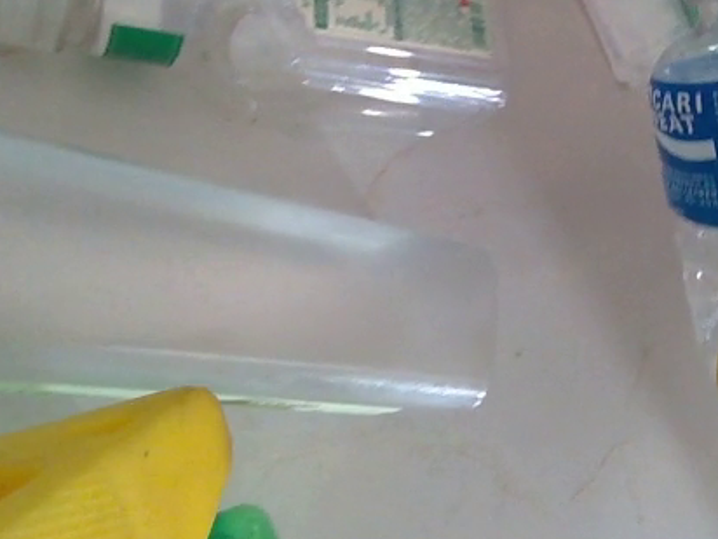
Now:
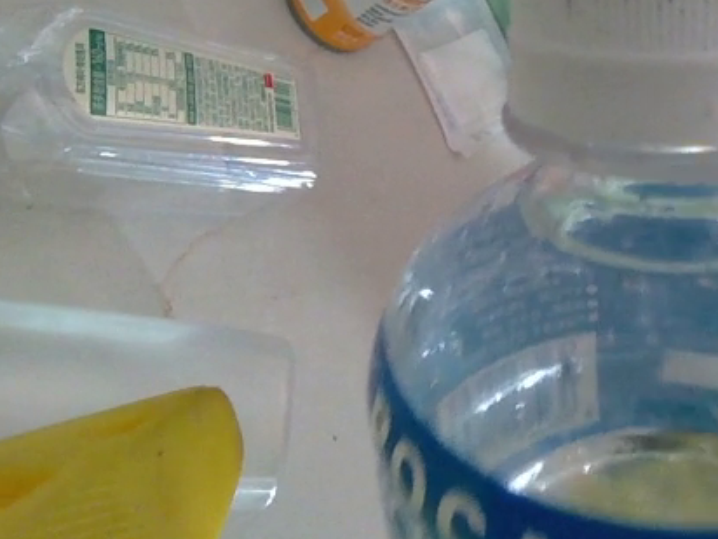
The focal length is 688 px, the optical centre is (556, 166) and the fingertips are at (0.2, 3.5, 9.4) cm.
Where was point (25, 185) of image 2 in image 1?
[253, 98]
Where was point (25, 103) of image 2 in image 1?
[257, 16]
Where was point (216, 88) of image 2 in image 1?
[419, 5]
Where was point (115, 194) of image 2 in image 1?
[329, 109]
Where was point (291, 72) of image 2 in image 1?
out of view
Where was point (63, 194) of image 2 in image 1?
[284, 108]
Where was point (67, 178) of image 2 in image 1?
[290, 91]
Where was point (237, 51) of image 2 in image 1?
out of view
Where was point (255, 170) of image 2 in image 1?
[453, 87]
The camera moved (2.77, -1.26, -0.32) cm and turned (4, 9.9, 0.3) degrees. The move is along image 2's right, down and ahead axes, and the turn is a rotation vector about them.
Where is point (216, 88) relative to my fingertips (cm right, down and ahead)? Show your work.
Match in image 1: (419, 5)
Lens distortion: small
Corrected for the turn = (419, 5) rotated by (-4, -9.9, -0.3) degrees = (292, 49)
Disparity in x = 292 - 216 = 76 px
Pixels from centre = 292 - 556 = -264 px
Depth = (focal length × move right - pixels from centre × move ahead) / disparity = (688 × 2.77 - (-264) × (-0.32)) / 76 = (1905.76 - 84.48) / 76 = 1821.28 / 76 = 24.0 cm
Right of the camera = (x - centre x) × depth / focal length = (216 - 556) × 24.0 / 688 = -11.9 cm
Down from the camera = (y - centre y) × depth / focal length = (88 - 166) × 24.0 / 688 = -2.7 cm
From the fingertips = (right, down, depth) - fingertips = (-11.9, -2.7, 24.0) - (0.2, 3.5, 9.4) = (-12.1, -6.2, 14.6) cm
Between the fingers? no
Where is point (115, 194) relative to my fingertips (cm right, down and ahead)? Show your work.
Match in image 1: (329, 109)
Lens distortion: small
Corrected for the turn = (329, 109) rotated by (-4, -9.9, -0.3) degrees = (189, 156)
Disparity in x = 189 - 115 = 74 px
Pixels from centre = 189 - 556 = -367 px
Depth = (focal length × move right - pixels from centre × move ahead) / disparity = (688 × 2.77 - (-367) × (-0.32)) / 74 = (1905.76 - 117.44) / 74 = 1788.32 / 74 = 24.2 cm
Right of the camera ≈ -15.7 cm
Down from the camera ≈ 1.0 cm
From the fingertips = (right, down, depth) - fingertips = (-15.7, 1.0, 24.2) - (0.2, 3.5, 9.4) = (-15.9, -2.5, 14.8) cm
Between the fingers? no
